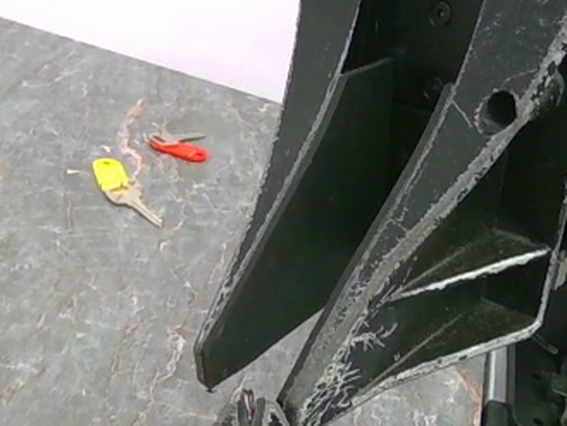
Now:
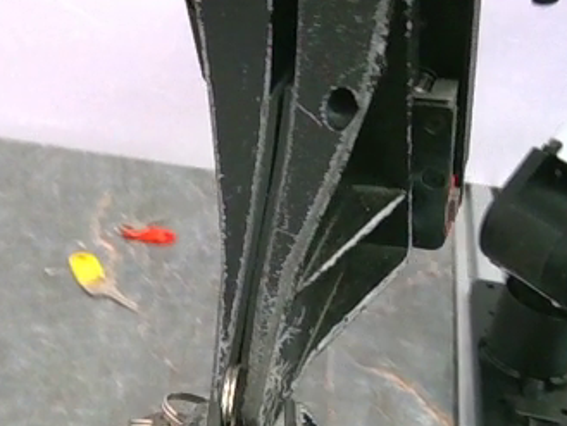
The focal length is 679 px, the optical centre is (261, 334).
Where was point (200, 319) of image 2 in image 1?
[226, 245]
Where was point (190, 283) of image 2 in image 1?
[219, 207]
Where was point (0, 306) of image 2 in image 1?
[15, 200]
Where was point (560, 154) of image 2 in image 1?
out of view
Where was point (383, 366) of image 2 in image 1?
hidden
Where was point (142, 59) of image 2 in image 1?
out of view
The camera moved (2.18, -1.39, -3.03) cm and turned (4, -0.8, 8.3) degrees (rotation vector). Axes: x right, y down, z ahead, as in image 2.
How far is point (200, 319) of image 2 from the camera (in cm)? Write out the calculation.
In image 1: (226, 245)
Lens distortion: small
Without the rotation = (226, 245) rotated by (-4, 0.8, -8.3) degrees = (227, 298)
Disparity in x = 227 - 200 = 27 px
Pixels from centre = 227 - 261 = -34 px
Depth = (focal length * move right - pixels from centre * move ahead) / disparity = (679 * 2.18 - (-34) * (-3.03)) / 27 = (1480.22 - 103.02) / 27 = 1377.2 / 27 = 51.0 cm
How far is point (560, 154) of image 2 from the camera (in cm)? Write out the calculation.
In image 1: out of view, so can't triangulate
Estimated depth: about 39.0 cm
